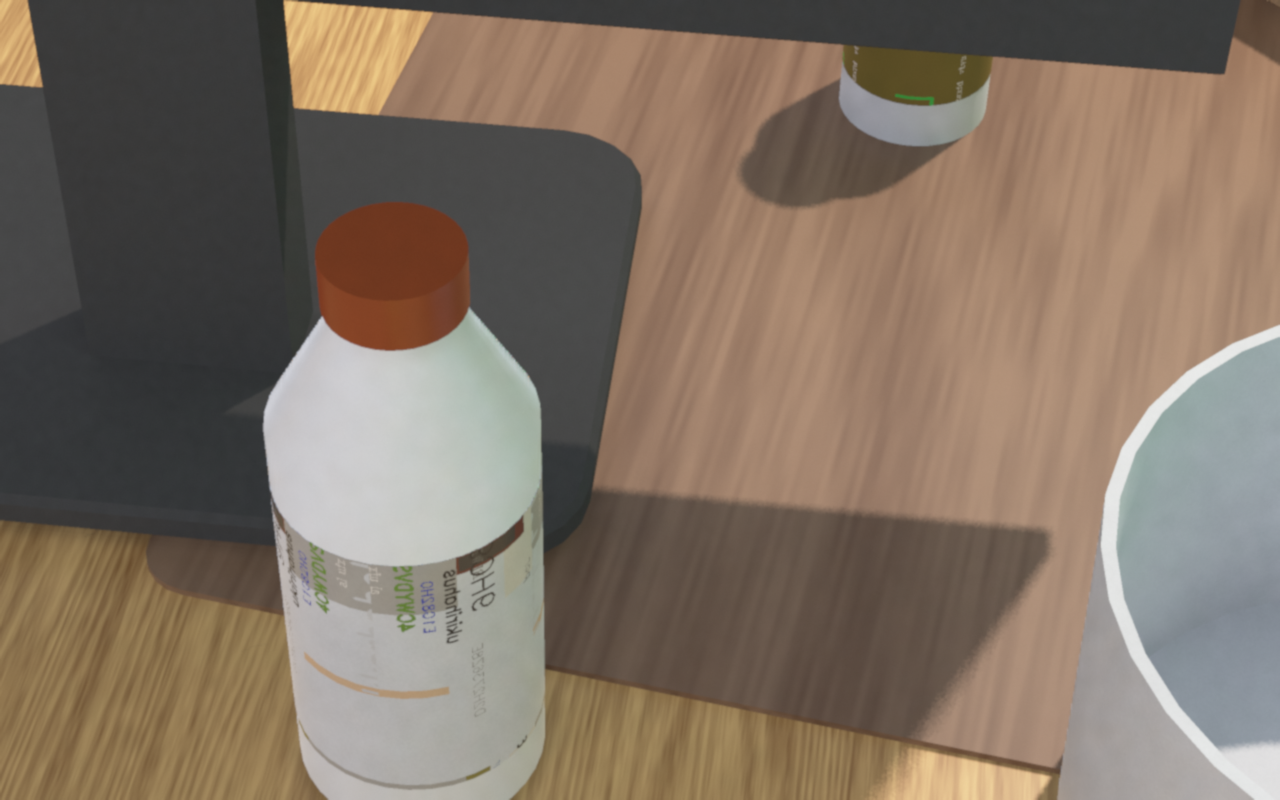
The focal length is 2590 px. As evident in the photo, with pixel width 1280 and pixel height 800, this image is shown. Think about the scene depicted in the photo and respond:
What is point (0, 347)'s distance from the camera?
2.256ft

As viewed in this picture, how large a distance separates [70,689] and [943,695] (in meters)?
0.209

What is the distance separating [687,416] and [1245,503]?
15.4cm

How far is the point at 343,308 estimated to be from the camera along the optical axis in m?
0.501

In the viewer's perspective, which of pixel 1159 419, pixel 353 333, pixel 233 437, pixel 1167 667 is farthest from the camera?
pixel 233 437

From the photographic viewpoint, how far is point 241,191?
64.1 centimetres

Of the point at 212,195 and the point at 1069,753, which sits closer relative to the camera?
the point at 1069,753

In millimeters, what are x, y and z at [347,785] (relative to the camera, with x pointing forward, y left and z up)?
(583, 66, -87)

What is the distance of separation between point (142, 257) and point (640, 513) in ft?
0.469

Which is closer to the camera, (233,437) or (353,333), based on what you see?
(353,333)

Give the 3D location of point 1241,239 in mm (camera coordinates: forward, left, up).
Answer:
(745, -173, 46)

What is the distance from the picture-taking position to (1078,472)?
2.213ft

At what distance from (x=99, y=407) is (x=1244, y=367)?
0.957ft

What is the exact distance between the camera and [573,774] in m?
0.602

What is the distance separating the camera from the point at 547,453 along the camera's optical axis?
662mm

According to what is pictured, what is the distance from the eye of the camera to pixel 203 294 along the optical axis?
2.186 ft

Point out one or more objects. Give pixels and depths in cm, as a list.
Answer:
- bottle (409, 523): 51.8 cm

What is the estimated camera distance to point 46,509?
25.51 inches
